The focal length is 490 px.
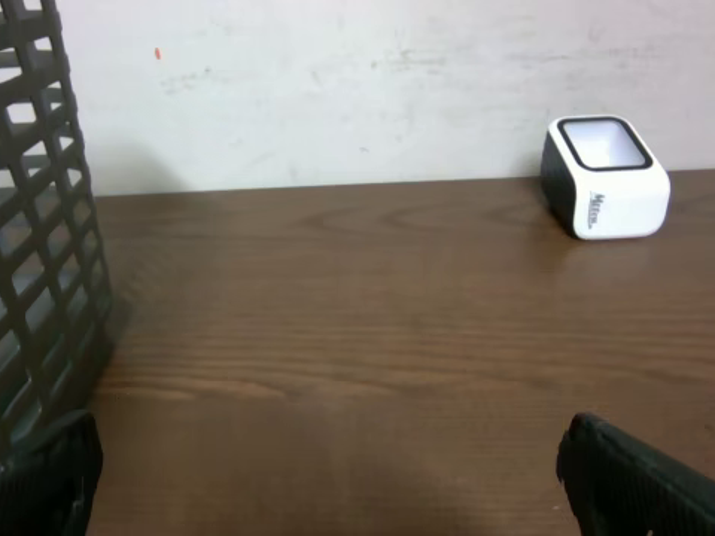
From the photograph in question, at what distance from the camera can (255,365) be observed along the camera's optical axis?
0.345 meters

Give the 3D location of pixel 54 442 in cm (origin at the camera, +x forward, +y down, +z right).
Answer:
(8.1, 3.1, -5.3)

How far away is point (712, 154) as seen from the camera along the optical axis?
608 millimetres

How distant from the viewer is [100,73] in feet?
1.729

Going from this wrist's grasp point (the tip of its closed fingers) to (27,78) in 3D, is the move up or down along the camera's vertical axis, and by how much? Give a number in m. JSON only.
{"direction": "up", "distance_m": 0.128}

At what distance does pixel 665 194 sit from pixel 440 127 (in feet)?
0.789

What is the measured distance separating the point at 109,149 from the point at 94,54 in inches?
4.30

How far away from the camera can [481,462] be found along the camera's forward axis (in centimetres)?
27.9

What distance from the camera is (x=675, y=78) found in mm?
558

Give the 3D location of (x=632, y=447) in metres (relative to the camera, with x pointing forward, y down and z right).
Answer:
(0.080, 0.029, 0.044)

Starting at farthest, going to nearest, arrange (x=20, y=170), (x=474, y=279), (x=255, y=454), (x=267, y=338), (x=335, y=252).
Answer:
(x=335, y=252) → (x=474, y=279) → (x=267, y=338) → (x=255, y=454) → (x=20, y=170)

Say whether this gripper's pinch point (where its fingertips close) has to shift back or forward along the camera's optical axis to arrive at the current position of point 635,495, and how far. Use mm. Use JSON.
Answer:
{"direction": "back", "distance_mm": 18}

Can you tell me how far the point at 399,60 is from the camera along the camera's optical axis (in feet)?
1.756

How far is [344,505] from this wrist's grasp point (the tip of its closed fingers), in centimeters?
18.6

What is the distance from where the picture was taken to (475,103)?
564mm

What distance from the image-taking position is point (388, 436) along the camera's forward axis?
293 millimetres

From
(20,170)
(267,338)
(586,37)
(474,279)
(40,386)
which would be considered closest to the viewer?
(20,170)

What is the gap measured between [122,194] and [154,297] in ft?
0.835

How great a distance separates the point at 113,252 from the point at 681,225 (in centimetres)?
57.6

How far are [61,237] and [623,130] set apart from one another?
50.9 cm

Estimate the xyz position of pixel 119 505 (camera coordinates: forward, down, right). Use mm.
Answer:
(256, 131, -131)

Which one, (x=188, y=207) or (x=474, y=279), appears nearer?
(x=474, y=279)

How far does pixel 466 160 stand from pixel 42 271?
48.4 centimetres

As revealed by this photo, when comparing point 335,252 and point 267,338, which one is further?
point 335,252

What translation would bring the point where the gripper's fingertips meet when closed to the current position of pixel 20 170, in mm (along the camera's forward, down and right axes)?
(126, -81, -155)

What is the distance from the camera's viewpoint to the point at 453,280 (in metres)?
0.428

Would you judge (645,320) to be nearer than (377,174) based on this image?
Yes
